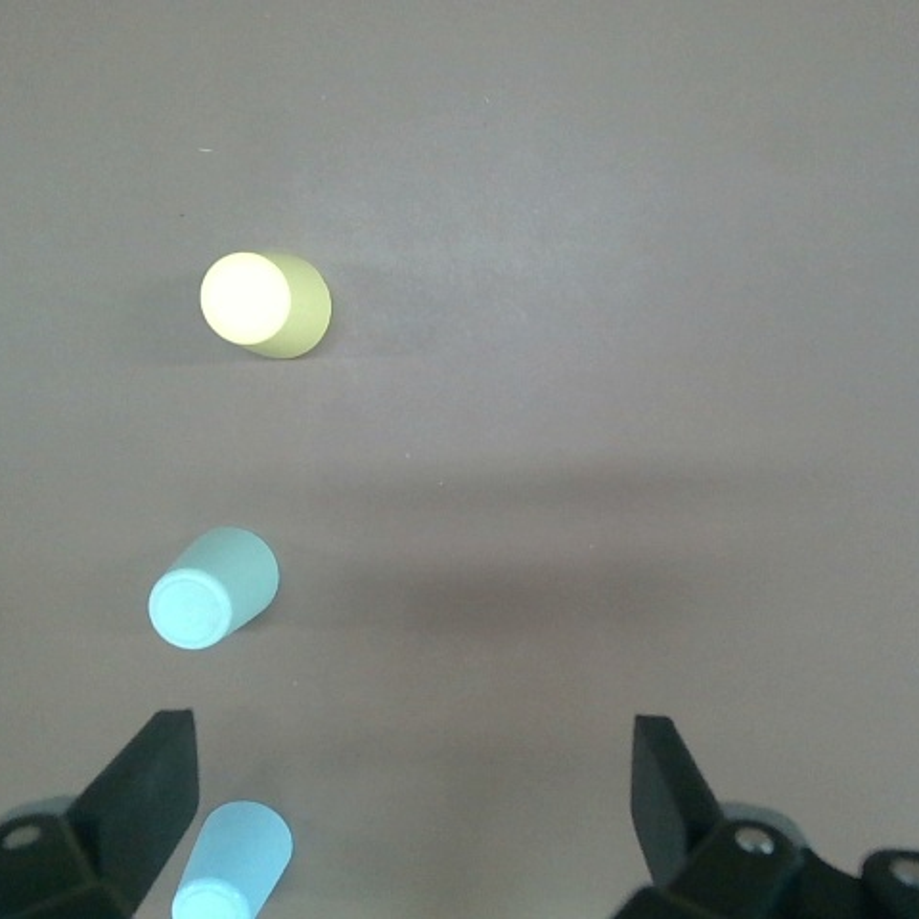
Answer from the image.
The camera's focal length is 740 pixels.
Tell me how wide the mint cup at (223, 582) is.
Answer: 6.6 cm
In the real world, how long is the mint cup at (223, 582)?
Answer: 10.0 cm
